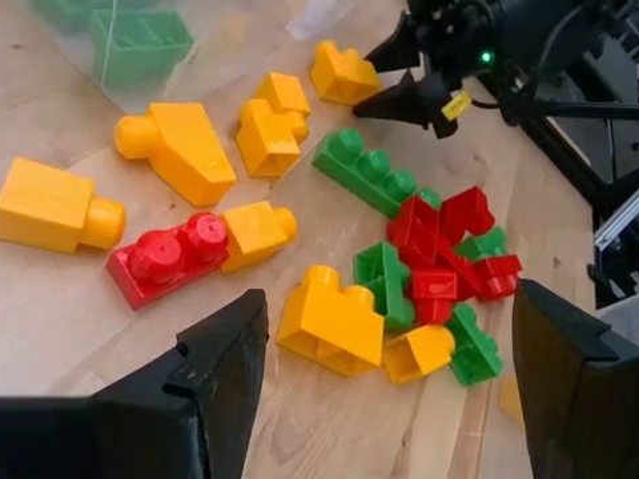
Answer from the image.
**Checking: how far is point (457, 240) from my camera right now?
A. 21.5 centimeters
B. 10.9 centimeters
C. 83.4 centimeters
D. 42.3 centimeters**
D

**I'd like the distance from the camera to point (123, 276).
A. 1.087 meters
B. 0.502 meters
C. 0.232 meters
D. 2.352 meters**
C

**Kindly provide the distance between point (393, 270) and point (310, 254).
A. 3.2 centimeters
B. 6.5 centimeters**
B

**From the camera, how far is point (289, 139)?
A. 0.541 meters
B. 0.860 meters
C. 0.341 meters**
C

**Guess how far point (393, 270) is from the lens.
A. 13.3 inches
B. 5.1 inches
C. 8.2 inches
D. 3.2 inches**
A

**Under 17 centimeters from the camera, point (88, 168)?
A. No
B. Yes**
A

